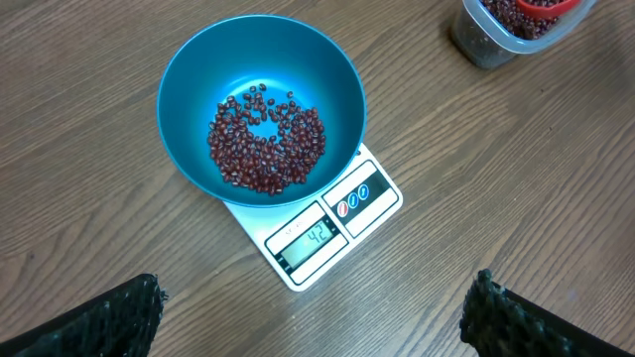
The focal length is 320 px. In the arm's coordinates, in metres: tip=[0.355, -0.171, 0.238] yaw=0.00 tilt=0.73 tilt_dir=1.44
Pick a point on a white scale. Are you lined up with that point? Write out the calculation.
White scale: pixel (308, 232)
Spot straight below the gripper: (290, 274)
Gap right in the picture ≈ 0.016 m
Gap up in the picture ≈ 0.041 m
Picture right, in the arm's axes = (cos(yaw), sin(yaw)) = (cos(0.00), sin(0.00)) = (1.000, 0.000)
Picture up, in the arm's axes = (-sin(yaw), cos(yaw)) = (0.000, 1.000)
Move = gap right · picture right + gap up · picture up = 0.016 · (1.000, 0.000) + 0.041 · (0.000, 1.000) = (0.016, 0.041) m
Target = tip + move = (0.355, -0.171) + (0.016, 0.041) = (0.371, -0.130) m
Distance to move = √(0.016² + 0.041²) = 0.044 m
Lined up (within 0.02 m)? 0.044 ≥ 0.02, so no
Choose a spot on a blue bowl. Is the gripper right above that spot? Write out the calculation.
Blue bowl: pixel (254, 50)
Spot straight below the gripper: (290, 274)
Gap right in the picture ≈ -0.043 m
Gap up in the picture ≈ 0.206 m
Picture right, in the arm's axes = (cos(yaw), sin(yaw)) = (cos(0.00), sin(0.00)) = (1.000, 0.000)
Picture up, in the arm's axes = (-sin(yaw), cos(yaw)) = (0.000, 1.000)
Move = gap right · picture right + gap up · picture up = -0.043 · (1.000, 0.000) + 0.206 · (0.000, 1.000) = (-0.043, 0.206) m
Target = tip + move = (0.355, -0.171) + (-0.043, 0.206) = (0.312, 0.035) m
Distance to move = √((-0.043)² + 0.206²) = 0.210 m
Lined up (within 0.02 m)? 0.210 ≥ 0.02, so no
